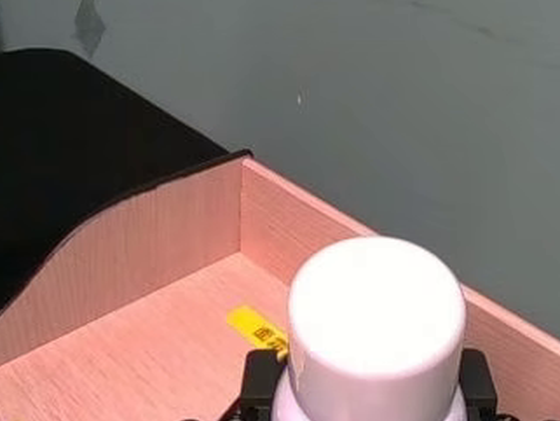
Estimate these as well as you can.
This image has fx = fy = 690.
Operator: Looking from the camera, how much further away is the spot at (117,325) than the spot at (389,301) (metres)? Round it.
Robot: 0.18 m
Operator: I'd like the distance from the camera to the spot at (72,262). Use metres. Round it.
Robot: 0.29 m
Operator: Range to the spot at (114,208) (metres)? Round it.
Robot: 0.29 m
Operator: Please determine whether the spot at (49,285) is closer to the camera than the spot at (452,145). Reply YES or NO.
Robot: YES
